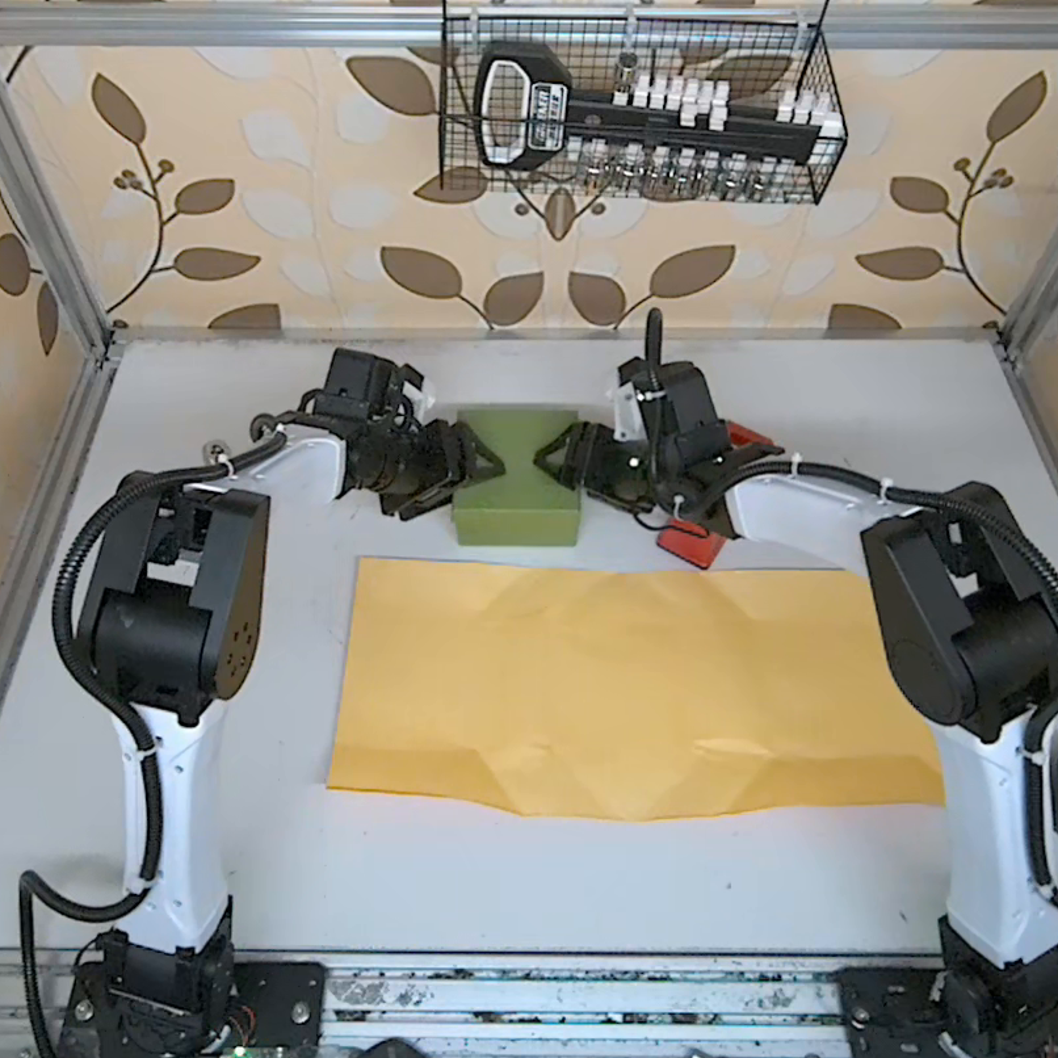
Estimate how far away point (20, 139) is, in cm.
104.2
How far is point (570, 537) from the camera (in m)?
1.035
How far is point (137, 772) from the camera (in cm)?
60.0
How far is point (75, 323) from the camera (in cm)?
122.2
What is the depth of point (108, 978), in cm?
66.2
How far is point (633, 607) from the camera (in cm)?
98.6
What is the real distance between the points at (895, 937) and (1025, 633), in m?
0.375
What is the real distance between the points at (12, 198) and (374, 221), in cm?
40.1
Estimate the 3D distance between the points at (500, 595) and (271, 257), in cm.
50.4
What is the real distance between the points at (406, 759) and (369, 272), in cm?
58.5
